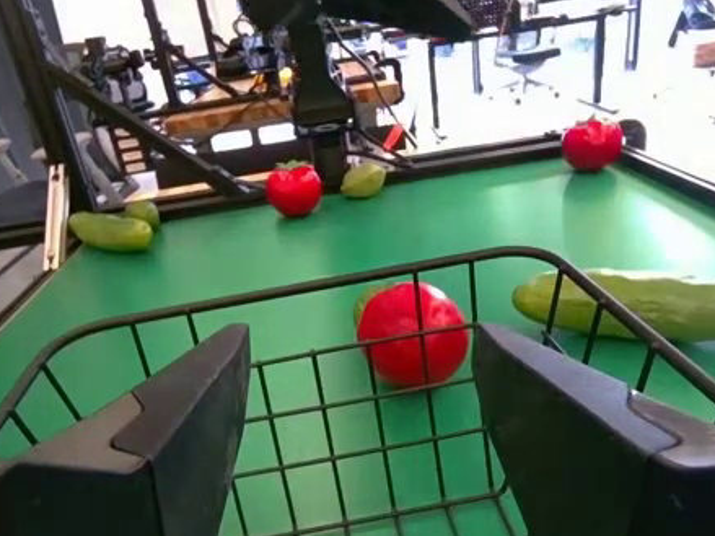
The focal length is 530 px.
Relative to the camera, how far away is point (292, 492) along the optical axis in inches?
11.11

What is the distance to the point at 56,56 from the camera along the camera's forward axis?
65.9 cm

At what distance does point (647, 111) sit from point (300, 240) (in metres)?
3.814

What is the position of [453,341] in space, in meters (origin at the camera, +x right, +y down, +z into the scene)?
(0.057, 0.044, 0.322)

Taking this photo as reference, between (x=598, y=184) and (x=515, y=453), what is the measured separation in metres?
0.613

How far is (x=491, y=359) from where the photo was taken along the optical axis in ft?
0.327

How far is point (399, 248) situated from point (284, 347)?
18.9 cm

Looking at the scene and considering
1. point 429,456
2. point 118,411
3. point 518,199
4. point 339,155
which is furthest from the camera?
point 339,155

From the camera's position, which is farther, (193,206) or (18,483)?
(193,206)

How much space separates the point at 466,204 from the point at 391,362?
359mm

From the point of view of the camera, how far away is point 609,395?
0.246ft

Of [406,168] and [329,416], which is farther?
[406,168]

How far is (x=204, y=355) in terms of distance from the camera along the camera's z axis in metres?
0.087

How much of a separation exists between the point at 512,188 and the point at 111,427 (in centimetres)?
65.2

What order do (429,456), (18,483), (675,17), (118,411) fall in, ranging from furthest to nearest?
(675,17) → (429,456) → (118,411) → (18,483)

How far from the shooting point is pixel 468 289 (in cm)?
45.5

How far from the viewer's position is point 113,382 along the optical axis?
39.6 centimetres

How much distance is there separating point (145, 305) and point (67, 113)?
347 mm

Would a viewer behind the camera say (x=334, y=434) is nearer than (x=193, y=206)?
Yes

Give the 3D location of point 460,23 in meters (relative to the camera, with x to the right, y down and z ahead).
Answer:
(0.050, -0.119, 0.261)

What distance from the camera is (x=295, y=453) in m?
0.308

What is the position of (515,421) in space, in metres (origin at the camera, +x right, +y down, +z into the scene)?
(0.026, 0.026, 0.091)

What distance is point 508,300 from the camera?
43.0 centimetres
